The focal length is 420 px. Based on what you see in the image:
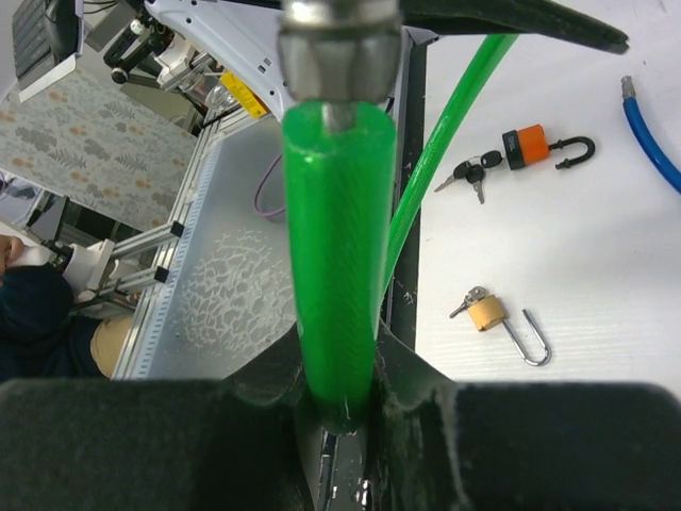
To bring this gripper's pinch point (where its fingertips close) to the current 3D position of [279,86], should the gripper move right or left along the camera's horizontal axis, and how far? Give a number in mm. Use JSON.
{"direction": "left", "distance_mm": 73}

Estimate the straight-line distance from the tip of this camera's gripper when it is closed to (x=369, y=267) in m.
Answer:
0.092

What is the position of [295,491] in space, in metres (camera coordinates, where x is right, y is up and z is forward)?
(-0.009, -0.041, 0.073)

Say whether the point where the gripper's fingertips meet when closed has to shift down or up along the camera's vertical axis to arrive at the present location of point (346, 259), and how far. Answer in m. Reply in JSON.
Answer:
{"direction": "up", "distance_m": 0.019}

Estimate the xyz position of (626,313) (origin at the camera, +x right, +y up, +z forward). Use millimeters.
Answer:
(237, -45, 346)

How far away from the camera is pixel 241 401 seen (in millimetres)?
41

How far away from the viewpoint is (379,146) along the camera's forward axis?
5.1cm

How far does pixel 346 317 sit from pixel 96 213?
9.017 feet

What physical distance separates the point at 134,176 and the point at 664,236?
7.463 ft

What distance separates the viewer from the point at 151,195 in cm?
218.1

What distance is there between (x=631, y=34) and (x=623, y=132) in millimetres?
136

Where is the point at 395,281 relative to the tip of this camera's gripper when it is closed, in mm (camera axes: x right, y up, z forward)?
(63, -7, 361)

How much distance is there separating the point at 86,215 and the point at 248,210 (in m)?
2.054

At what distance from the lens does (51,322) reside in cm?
89.3

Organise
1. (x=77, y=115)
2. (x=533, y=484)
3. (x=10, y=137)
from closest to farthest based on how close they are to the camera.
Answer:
(x=533, y=484), (x=10, y=137), (x=77, y=115)

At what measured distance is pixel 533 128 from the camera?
45.6cm

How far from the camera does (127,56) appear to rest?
131.5cm

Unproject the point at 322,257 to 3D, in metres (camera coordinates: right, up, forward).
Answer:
(-0.003, 0.000, 0.057)

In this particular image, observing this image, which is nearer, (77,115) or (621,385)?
(621,385)

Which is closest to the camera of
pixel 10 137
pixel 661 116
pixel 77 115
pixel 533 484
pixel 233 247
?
pixel 533 484

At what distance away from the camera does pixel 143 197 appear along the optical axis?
7.039 feet

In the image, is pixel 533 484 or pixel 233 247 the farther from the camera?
pixel 233 247

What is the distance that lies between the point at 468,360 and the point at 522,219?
159mm

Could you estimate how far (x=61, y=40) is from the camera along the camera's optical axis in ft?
2.021

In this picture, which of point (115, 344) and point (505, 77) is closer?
point (505, 77)

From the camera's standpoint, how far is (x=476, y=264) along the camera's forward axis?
0.448 metres

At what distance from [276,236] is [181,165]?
1.913 m
